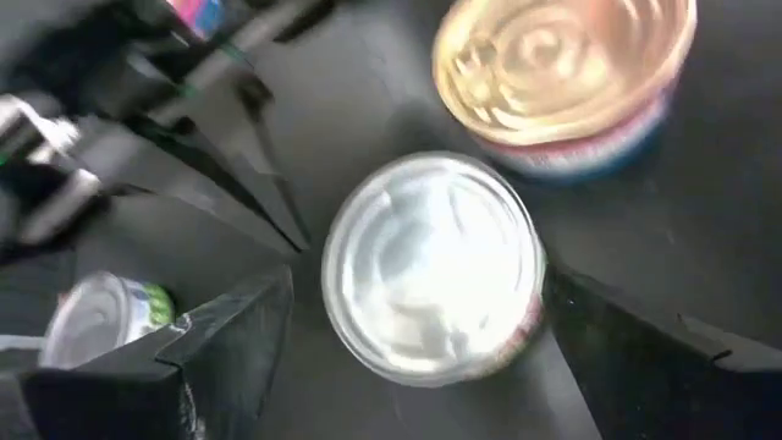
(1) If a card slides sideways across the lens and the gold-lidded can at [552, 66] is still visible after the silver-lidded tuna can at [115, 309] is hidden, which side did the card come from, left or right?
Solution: left
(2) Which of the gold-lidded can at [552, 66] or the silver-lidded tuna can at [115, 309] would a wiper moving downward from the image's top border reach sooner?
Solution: the gold-lidded can
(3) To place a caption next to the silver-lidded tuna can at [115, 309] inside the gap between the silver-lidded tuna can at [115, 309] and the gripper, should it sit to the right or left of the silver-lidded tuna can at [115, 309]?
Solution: right
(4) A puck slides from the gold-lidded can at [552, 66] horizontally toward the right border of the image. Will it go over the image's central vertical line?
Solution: no
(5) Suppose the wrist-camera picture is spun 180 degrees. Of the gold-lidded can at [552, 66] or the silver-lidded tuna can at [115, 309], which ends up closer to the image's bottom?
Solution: the gold-lidded can
